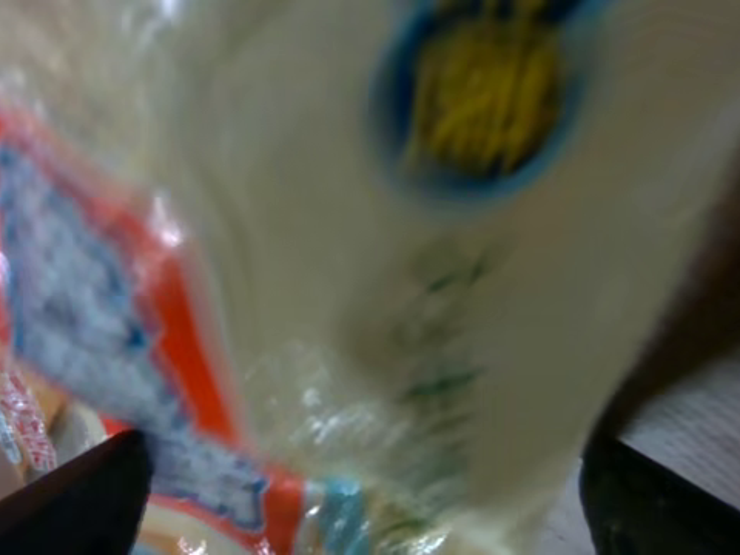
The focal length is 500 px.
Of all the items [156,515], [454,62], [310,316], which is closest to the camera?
[454,62]

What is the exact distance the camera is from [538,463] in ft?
0.323

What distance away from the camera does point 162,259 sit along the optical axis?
84 millimetres

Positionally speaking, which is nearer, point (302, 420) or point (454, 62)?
point (454, 62)

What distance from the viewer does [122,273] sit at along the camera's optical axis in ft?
0.284

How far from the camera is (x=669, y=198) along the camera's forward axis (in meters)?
0.065

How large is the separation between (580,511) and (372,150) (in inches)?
3.56

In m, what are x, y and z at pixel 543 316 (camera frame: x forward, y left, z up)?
(0.079, -0.027, -0.006)

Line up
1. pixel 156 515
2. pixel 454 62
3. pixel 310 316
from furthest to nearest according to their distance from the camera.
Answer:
pixel 156 515, pixel 310 316, pixel 454 62

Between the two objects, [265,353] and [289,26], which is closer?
[289,26]

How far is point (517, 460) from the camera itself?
97 millimetres

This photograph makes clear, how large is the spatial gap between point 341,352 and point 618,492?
51 millimetres

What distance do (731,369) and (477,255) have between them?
45 mm

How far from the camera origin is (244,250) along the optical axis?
8.1 cm

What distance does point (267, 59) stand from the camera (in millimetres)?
68

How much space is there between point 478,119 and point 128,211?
58 mm

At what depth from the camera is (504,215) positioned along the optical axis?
0.232 ft

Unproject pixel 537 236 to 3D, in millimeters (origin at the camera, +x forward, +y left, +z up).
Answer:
(72, -24, 6)

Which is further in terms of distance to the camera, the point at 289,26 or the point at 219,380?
the point at 219,380

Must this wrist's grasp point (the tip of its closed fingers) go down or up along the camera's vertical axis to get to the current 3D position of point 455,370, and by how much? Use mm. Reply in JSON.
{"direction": "up", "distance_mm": 19}

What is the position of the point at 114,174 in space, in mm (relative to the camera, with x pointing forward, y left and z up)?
(82, 43, 17)

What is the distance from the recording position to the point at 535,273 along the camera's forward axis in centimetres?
7.5

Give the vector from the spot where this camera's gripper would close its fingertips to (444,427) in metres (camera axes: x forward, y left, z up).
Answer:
(-0.005, -0.015, 0.007)

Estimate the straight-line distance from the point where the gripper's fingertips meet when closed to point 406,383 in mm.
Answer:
20

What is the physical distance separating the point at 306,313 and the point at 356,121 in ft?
0.106

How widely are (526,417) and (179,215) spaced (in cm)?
7.0

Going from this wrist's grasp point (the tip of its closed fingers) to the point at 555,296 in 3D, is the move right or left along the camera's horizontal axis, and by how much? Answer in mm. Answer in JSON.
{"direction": "right", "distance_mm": 30}
